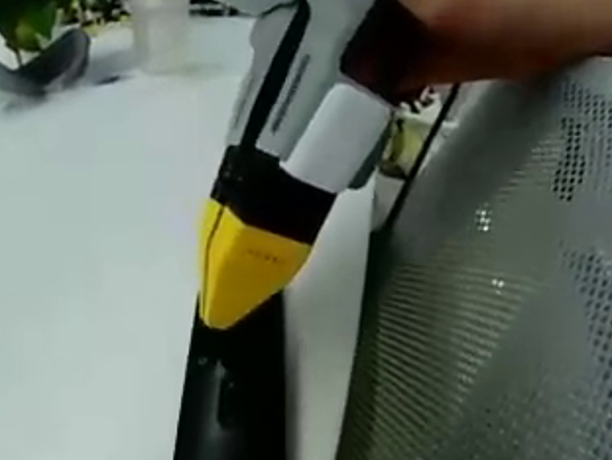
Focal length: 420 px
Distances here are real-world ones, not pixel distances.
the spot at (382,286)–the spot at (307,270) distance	1.6 inches.
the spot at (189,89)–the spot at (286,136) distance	16.9 inches.
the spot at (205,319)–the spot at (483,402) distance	4.1 inches.
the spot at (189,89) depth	19.3 inches.
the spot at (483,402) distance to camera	5.0 inches.
